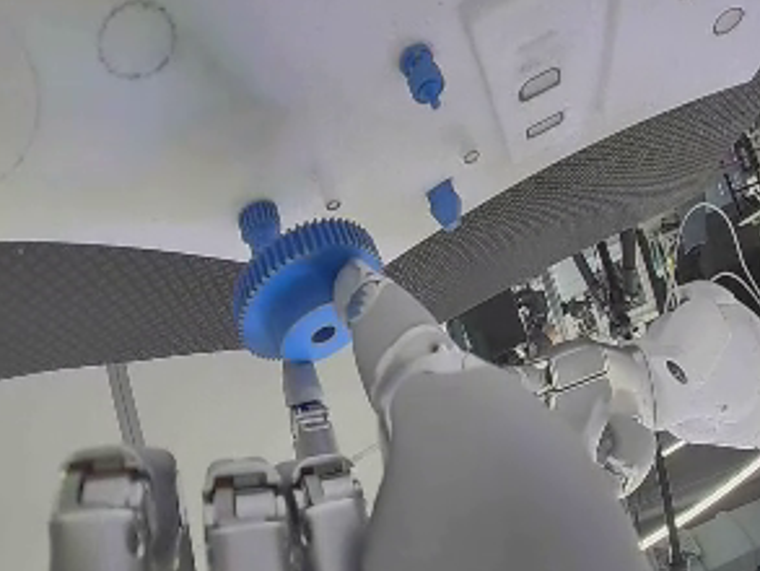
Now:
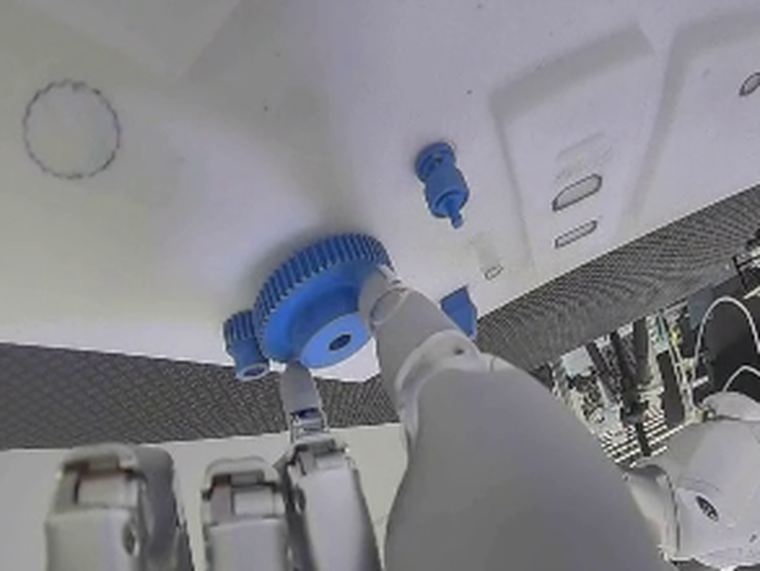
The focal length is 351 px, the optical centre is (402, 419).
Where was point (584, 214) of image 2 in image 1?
[550, 105]
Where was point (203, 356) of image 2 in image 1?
[218, 252]
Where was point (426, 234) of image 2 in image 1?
[411, 126]
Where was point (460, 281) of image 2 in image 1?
[444, 174]
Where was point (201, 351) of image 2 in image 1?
[216, 247]
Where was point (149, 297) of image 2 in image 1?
[177, 188]
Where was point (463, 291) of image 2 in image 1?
[447, 184]
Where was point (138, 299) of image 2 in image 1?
[168, 191]
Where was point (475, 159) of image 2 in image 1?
[449, 55]
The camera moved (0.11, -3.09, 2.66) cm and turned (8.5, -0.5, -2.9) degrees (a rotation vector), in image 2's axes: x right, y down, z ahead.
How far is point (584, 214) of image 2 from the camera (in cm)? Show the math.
Match in image 1: (550, 105)
Lens distortion: too large to triangulate
Depth by eye ≈ 15.0 cm
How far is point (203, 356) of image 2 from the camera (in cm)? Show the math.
Match in image 1: (218, 252)
Lens distortion: too large to triangulate
Depth by eye ≈ 16.8 cm
